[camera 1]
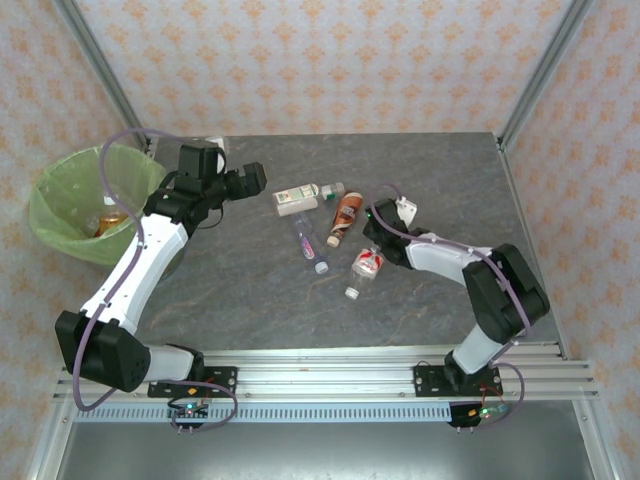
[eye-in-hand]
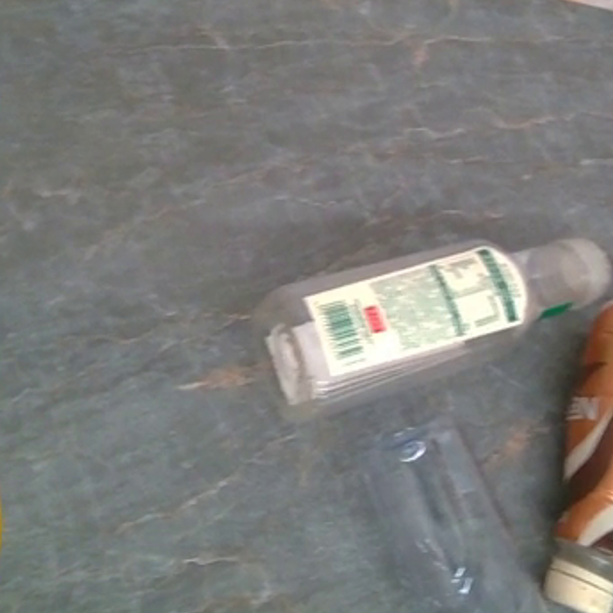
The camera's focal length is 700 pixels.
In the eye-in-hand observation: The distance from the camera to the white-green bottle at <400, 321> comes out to 320 millimeters.
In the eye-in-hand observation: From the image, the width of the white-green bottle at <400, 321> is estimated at 52 millimeters.
